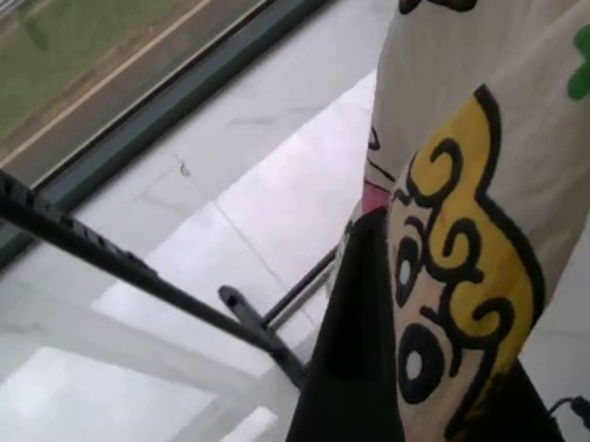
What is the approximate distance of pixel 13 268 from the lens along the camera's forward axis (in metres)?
1.351

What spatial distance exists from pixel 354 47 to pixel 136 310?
2.825ft

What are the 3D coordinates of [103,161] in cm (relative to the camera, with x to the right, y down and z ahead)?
(-48.2, -15.2, 135.5)

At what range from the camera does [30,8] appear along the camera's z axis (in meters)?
1.139

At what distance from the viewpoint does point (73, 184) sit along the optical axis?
1347 mm

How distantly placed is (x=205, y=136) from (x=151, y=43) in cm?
25.9

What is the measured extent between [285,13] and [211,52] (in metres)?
0.226

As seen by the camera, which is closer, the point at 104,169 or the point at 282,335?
the point at 282,335

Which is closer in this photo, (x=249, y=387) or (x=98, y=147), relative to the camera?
(x=249, y=387)

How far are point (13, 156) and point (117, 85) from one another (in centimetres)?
29.8

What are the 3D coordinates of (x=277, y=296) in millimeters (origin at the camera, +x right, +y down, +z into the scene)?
(-36, 163, 1124)

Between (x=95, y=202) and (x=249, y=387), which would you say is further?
(x=95, y=202)

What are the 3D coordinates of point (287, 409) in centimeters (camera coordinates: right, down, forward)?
(-1.5, 37.3, 101.2)

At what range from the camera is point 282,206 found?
121.9 centimetres

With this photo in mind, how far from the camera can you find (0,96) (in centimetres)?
120.9

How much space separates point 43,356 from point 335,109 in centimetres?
90.0

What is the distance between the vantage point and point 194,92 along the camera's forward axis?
1377mm

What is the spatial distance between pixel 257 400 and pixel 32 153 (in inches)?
32.40

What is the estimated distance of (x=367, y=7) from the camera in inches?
55.68

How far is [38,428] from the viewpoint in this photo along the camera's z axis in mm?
1144

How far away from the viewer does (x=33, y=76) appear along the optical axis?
4.008 feet
